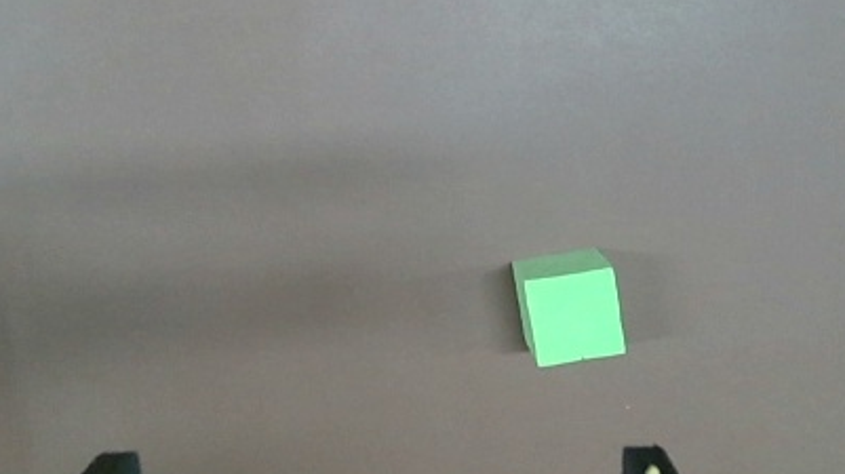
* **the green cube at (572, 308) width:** 2.6 inches.
